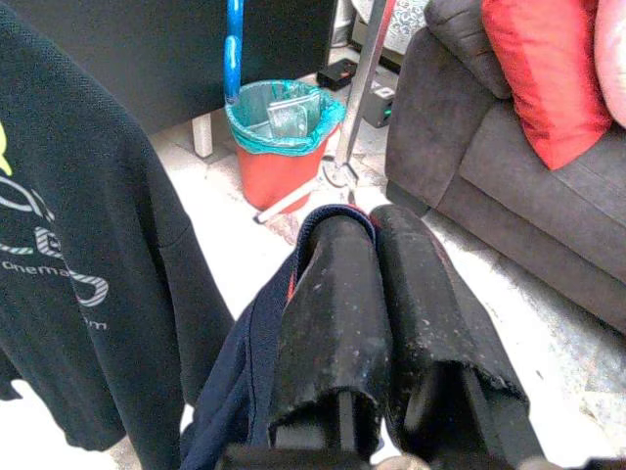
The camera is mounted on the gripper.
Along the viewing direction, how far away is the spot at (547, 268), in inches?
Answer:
around 34.0 inches
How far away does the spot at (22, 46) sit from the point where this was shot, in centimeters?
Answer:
around 16.4 centimeters
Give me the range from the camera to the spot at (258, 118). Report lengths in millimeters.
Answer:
around 974 millimeters
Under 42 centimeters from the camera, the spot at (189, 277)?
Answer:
yes
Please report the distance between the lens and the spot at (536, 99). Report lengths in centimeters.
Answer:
around 65.3 centimeters
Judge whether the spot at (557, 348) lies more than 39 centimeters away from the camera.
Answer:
yes
